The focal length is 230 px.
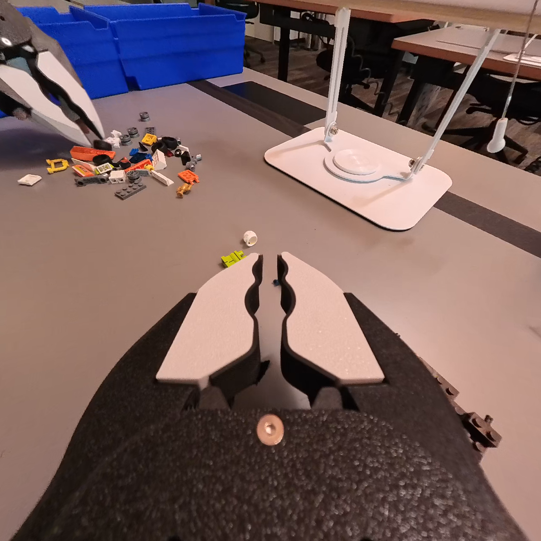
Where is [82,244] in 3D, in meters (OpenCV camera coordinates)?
(-0.184, -0.026, 0.222)

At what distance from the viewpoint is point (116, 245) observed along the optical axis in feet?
0.73

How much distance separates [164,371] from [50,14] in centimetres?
79.7

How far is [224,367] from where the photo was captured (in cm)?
6.6

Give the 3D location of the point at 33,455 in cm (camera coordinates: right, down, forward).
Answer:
(-13.3, 10.4, 12.7)

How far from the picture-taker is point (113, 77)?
1.444 feet

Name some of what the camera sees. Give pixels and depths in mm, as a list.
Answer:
- black tyre [102, 144]: 312 mm

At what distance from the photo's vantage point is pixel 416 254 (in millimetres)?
229

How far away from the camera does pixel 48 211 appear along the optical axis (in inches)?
9.78

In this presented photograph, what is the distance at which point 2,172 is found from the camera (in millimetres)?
288

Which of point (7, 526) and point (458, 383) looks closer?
point (7, 526)

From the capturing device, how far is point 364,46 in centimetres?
131.3

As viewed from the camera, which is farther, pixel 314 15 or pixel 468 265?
pixel 314 15

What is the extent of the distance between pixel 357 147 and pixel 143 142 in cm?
32.4

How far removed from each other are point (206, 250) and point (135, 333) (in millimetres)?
93

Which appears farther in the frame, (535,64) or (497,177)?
(535,64)

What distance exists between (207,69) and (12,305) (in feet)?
2.01

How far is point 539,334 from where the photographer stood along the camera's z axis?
0.18 meters
